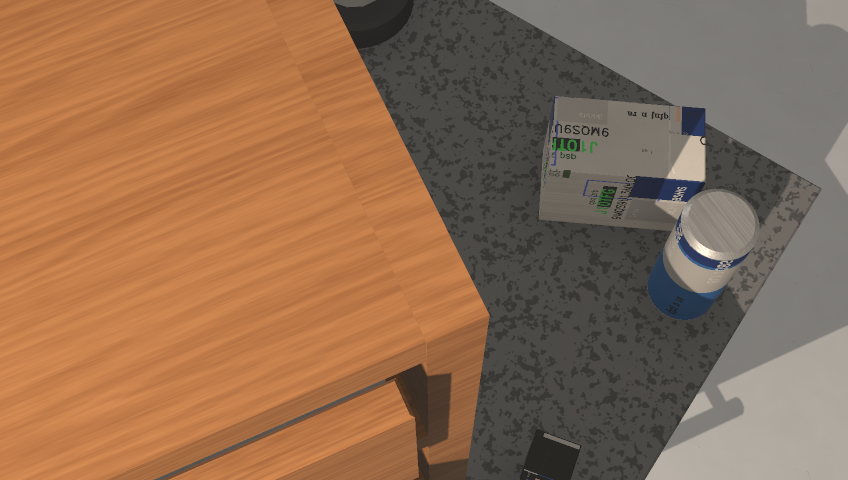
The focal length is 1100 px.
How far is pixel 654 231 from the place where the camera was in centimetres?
88.4

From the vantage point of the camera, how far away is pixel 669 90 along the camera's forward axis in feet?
5.487

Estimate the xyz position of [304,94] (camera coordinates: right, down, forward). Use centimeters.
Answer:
(-3.3, -4.0, 30.3)

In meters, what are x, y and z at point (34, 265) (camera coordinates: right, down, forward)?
(-0.101, 0.007, 0.284)

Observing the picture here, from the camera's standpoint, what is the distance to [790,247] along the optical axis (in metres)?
1.572

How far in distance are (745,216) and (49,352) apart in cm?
56.3

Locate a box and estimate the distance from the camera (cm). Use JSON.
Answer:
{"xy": [621, 162], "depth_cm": 80.5}

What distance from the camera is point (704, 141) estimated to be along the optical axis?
811 millimetres

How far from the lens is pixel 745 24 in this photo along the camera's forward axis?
1.717 meters

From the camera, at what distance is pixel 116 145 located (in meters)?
0.298

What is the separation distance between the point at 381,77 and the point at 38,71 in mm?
645

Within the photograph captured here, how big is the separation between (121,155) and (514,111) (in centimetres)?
65.6

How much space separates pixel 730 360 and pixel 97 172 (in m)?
1.329

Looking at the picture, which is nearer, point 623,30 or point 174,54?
point 174,54

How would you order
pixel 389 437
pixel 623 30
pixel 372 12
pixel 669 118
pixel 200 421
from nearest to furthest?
pixel 200 421, pixel 389 437, pixel 669 118, pixel 372 12, pixel 623 30

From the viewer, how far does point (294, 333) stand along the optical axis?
0.908 feet

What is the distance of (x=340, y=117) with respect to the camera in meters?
0.300

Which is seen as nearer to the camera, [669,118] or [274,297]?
[274,297]
